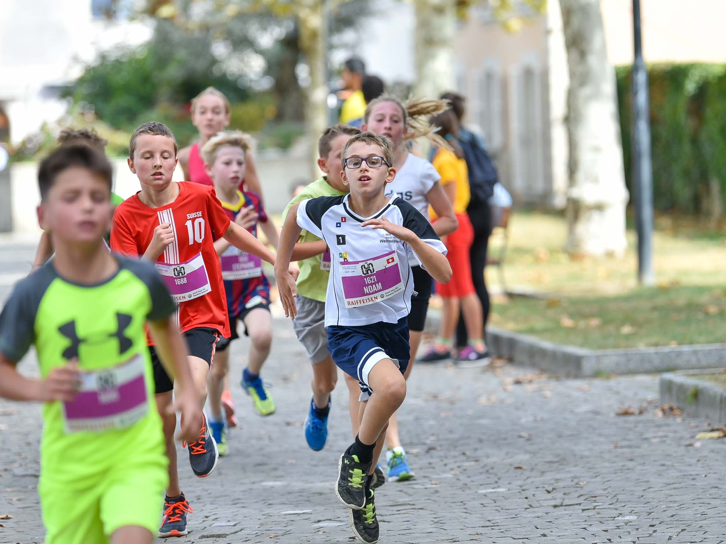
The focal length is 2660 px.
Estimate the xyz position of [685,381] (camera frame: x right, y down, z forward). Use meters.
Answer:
(2.04, 0.69, 16.86)

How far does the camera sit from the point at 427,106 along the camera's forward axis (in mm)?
15481

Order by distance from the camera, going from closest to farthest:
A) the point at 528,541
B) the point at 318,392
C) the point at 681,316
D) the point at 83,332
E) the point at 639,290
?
the point at 83,332 → the point at 528,541 → the point at 318,392 → the point at 681,316 → the point at 639,290

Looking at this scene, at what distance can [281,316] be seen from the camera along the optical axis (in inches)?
1199

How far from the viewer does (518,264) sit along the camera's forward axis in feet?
116

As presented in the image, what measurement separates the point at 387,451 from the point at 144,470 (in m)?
6.62

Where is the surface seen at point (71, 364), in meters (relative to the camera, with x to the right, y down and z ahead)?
(-0.81, 0.26, 7.37)

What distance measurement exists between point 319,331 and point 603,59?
882 inches

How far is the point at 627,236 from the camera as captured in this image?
4226 cm

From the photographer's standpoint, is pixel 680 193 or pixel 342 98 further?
pixel 680 193

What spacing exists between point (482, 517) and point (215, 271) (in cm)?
166

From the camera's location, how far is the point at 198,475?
12620mm

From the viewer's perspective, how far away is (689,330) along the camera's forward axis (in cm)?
2172

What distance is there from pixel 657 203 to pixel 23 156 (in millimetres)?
15869

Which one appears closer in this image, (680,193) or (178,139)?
(680,193)

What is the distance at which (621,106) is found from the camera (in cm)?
5771

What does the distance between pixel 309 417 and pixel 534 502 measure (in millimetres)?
2028

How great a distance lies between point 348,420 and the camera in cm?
1761

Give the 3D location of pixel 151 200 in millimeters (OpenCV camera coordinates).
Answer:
(-934, -318, 11774)

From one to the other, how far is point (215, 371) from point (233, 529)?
11.8 feet

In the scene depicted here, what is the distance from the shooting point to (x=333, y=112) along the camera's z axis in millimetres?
44324

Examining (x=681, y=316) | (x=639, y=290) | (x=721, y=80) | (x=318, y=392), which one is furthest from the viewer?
(x=721, y=80)

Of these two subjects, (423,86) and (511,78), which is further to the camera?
(511,78)
